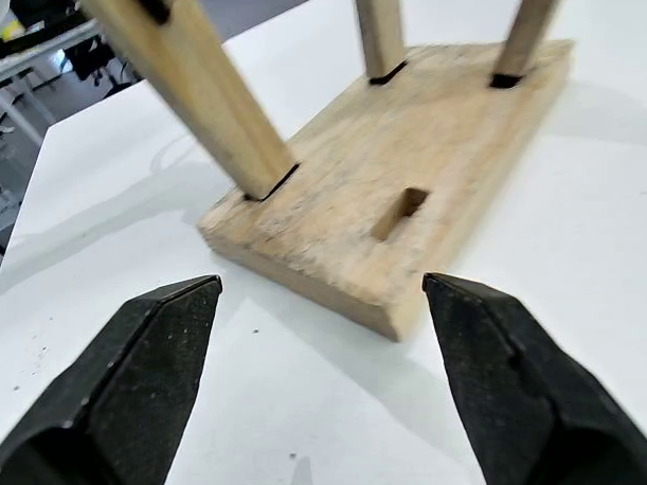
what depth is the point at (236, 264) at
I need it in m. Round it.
Approx. 0.21 m.
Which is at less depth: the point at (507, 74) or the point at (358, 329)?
The point at (358, 329).
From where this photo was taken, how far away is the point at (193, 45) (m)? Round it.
Approx. 0.16 m.
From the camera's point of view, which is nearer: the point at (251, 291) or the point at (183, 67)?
The point at (183, 67).
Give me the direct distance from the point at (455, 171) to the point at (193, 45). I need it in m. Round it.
Approx. 0.14 m.
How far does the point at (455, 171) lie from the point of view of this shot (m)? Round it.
Approx. 0.17 m.
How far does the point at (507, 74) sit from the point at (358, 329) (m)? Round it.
Approx. 0.18 m.
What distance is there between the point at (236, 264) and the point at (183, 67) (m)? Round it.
Approx. 0.11 m.
